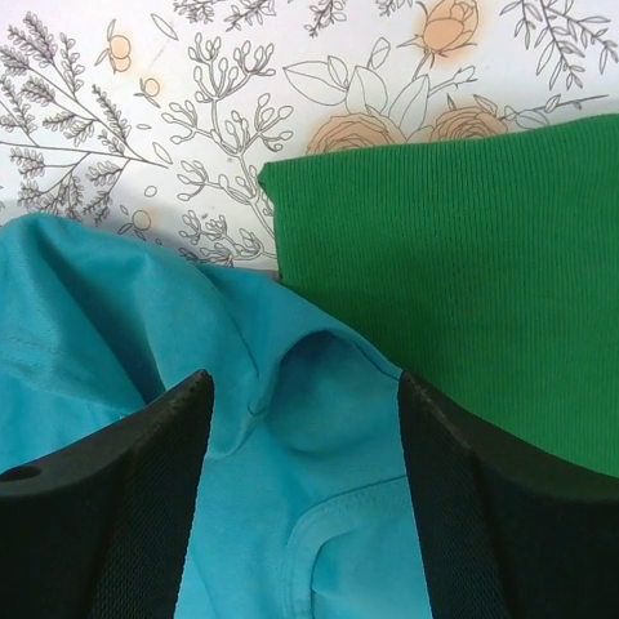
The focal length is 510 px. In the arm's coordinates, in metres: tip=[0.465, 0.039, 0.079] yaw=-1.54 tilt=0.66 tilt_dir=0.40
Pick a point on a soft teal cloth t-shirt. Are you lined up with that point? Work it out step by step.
Soft teal cloth t-shirt: pixel (45, 325)
Spot straight below the gripper: (334, 341)
Error right in the picture ≈ -0.116 m
Error up in the picture ≈ 0.001 m
Picture right, in the arm's axes = (cos(yaw), sin(yaw)) = (cos(-1.54), sin(-1.54)) = (0.031, -1.000)
Picture up, in the arm's axes = (-sin(yaw), cos(yaw)) = (1.000, 0.031)
Move = error right × picture right + error up × picture up = -0.116 × (0.031, -1.000) + 0.001 × (1.000, 0.031) = (-0.003, 0.116) m
New position = tip + move = (0.465, 0.039) + (-0.003, 0.116) = (0.462, 0.155) m
Distance to move = √((-0.003)² + 0.116²) = 0.116 m
Lined up (within 0.02 m)? 0.116 ≥ 0.02, so no
